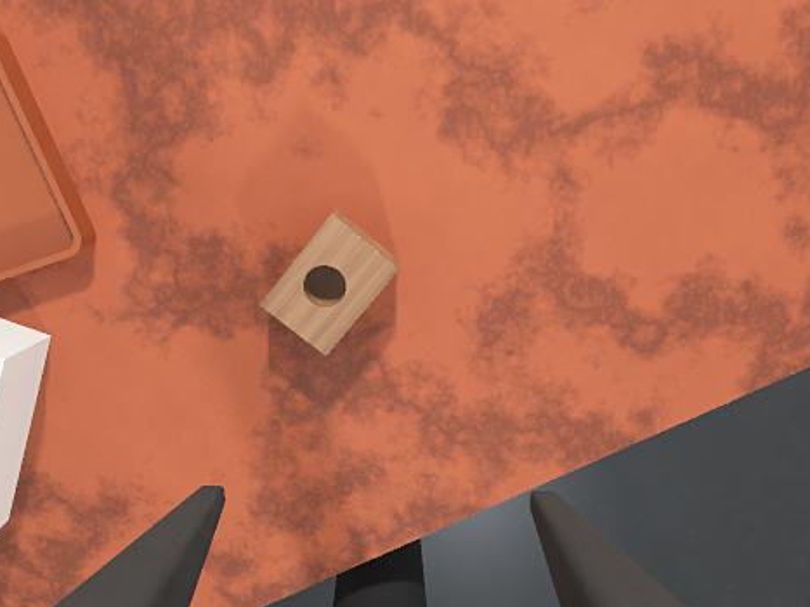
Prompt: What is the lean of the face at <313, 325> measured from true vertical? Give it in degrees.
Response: 90 deg

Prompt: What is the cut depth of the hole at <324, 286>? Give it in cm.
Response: 2.0 centimeters

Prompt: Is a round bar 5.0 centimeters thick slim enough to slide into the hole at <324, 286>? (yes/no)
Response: No

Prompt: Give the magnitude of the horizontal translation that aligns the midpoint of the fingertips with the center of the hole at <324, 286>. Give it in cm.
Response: 3.7 centimeters

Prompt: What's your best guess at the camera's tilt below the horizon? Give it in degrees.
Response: 75 deg

